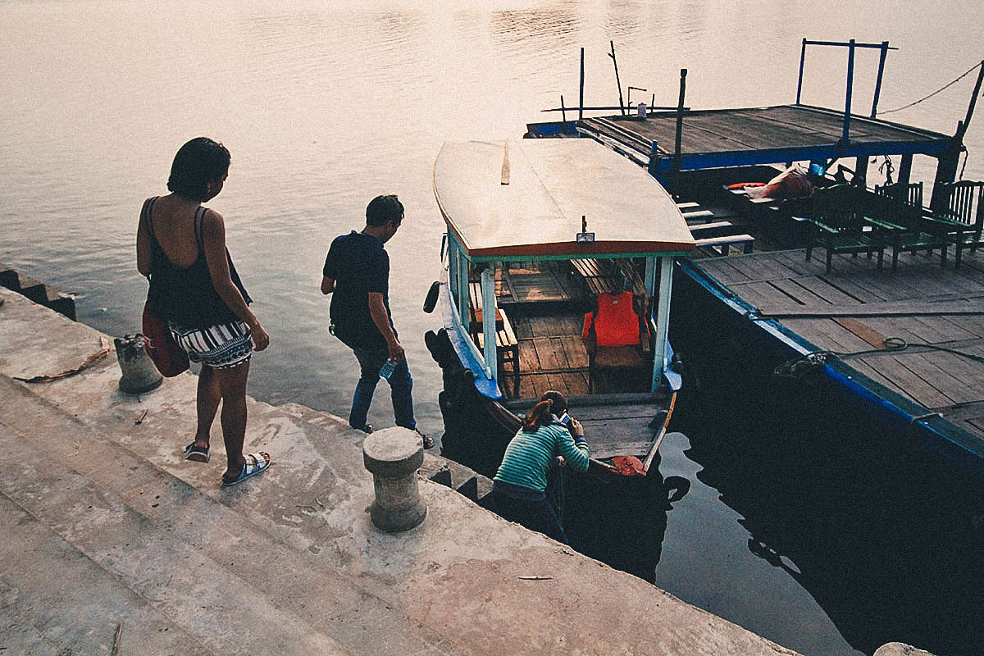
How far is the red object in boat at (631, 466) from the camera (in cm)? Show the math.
Opposite edges: (613, 466), (644, 466)
Actual span: about 29.5 cm
Apparent span = 644 - 613 = 31 px
Focal length: about 750 px
Depth = focal length * actual span / apparent span = 750 * 29.5 / 31 = 713.7 cm
